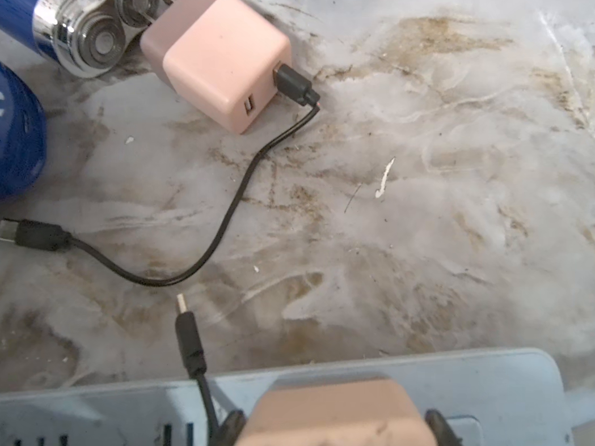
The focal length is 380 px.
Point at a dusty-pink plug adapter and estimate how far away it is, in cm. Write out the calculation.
Location: (216, 52)
Opposite edges: (197, 108), (267, 20)
Span in the image = √((267 − 197)² + (108 − 20)²) = 112 px
Physical span ≈ 4.2 cm
Depth = focal length × physical span ÷ span in the image = 380 × 4.2 ÷ 112 = 14.2 cm
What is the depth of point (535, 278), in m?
0.16
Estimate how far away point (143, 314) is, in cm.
14.5
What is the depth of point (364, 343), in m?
0.15
